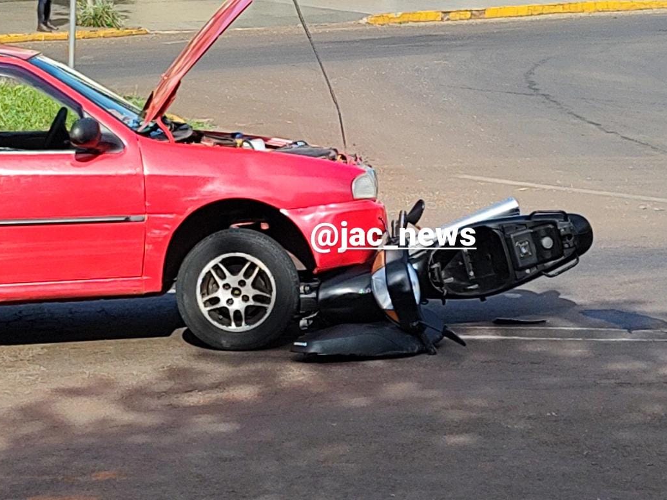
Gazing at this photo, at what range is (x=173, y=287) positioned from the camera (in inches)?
303

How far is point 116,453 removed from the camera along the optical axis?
18.0 ft

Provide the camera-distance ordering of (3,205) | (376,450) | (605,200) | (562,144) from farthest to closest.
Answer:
1. (562,144)
2. (605,200)
3. (3,205)
4. (376,450)

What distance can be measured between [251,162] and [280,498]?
249cm

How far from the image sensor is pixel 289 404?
242 inches

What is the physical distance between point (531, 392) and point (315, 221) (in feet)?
5.21

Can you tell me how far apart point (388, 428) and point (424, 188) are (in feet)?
20.0

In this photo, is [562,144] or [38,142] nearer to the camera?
[38,142]

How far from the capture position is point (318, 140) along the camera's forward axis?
1378 centimetres

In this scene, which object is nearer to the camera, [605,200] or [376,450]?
[376,450]

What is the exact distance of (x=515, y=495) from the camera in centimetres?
496

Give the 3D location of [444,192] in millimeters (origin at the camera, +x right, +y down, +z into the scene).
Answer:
(1026, -534, 11464)

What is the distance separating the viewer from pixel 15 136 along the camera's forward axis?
7.60 meters

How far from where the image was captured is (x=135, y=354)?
7149mm

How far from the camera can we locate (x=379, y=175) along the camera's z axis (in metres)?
12.3

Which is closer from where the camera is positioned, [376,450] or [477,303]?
[376,450]

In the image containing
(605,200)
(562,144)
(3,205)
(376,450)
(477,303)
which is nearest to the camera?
(376,450)

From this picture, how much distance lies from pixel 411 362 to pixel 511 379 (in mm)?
607

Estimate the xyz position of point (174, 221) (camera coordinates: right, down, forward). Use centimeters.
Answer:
(-89, -16, 690)

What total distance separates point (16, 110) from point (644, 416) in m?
7.34

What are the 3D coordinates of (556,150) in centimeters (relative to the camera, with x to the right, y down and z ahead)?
(242, -108, 1344)

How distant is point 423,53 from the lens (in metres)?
20.5

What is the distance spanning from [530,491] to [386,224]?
2647 millimetres
